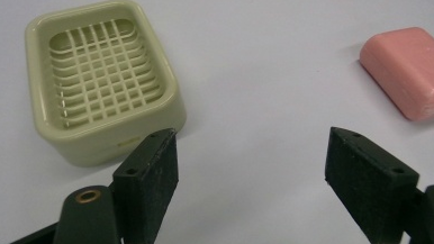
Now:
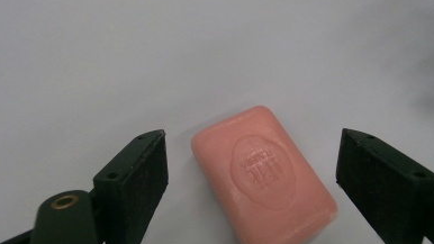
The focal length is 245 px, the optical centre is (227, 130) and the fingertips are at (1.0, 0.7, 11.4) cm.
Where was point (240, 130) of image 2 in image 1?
[405, 37]
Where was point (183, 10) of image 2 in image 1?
out of view
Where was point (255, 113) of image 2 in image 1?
[413, 30]
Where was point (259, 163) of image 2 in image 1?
[424, 55]
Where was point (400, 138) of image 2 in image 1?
out of view
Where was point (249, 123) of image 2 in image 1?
[410, 34]
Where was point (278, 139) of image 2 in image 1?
[433, 45]
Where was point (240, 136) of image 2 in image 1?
[406, 40]
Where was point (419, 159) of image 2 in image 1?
out of view
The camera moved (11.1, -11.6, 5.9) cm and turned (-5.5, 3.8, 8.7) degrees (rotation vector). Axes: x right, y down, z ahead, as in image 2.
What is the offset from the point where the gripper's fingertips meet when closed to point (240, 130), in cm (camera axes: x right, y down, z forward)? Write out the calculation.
In image 1: (405, 37)
Lens distortion: small
Without the rotation = (405, 37) rotated by (5.5, -3.8, -8.7) degrees = (371, -11)
Disparity in y = -11 - 130 = -141 px
Pixels from centre = -11 - 130 = -141 px
Depth = (focal length * move down - pixels from centre * move ahead) / disparity = (245 * (-11.6) - (-141) * 5.9) / (-141) = (-2842 - (-831.9)) / (-141) = -2010.1 / (-141) = 14.3 cm
Right of the camera = (x - centre x) * depth / focal length = (240 - 227) * 14.3 / 245 = 0.8 cm
Down from the camera = (y - centre y) * depth / focal length = (130 - 130) * 14.3 / 245 = 0.0 cm
Offset = (right, down, depth) - fingertips = (0.8, 0.0, 14.3) - (1.0, 0.7, 11.4) = (-0.2, -0.7, 2.9) cm
Is that point where the fingertips would close? no
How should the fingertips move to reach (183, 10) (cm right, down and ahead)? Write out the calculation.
In image 1: out of view, so can't triangulate
Estimated depth ≈ 22.0 cm
Right of the camera = (x - centre x) * depth / focal length = (183 - 227) * 22.0 / 245 = -4.0 cm
Down from the camera = (y - centre y) * depth / focal length = (10 - 130) * 22.0 / 245 = -10.8 cm
Offset = (right, down, depth) - fingertips = (-4.0, -10.8, 22.0) - (1.0, 0.7, 11.4) = (-5.0, -11.5, 10.6) cm
Is that point where the fingertips would close? no
